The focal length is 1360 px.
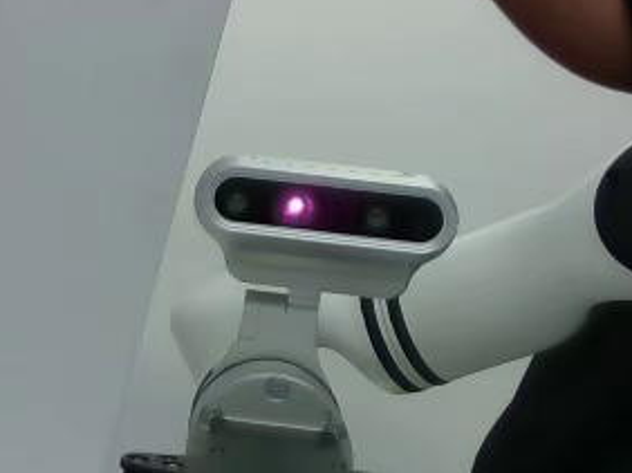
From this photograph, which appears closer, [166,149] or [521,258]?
[521,258]

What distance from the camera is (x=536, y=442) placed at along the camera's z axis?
0.92 metres

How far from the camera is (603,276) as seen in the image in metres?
0.63

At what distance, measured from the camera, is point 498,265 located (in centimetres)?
66.1

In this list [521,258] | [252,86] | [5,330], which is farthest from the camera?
[252,86]

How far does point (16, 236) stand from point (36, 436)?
0.13 m

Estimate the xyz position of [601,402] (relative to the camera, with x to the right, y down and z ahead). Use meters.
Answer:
(0.177, 0.104, 0.878)

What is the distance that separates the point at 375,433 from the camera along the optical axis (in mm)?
2248

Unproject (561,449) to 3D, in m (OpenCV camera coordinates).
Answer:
(0.156, 0.137, 0.897)

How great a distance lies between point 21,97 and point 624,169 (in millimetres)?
418

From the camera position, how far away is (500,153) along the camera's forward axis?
2.13m

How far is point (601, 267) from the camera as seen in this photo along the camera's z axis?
623 millimetres

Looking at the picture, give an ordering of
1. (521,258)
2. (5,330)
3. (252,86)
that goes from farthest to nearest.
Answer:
(252,86)
(5,330)
(521,258)

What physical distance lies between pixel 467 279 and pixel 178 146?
0.885 ft

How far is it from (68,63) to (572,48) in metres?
0.43

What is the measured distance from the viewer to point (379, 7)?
2.12 metres

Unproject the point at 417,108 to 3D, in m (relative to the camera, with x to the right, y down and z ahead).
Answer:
(0.153, -0.194, 2.123)

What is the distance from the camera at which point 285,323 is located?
0.54 meters

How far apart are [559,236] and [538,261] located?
1.5 cm

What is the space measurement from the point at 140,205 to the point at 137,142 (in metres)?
0.04

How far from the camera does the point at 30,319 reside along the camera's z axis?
2.845 ft

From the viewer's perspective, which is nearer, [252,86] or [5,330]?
[5,330]
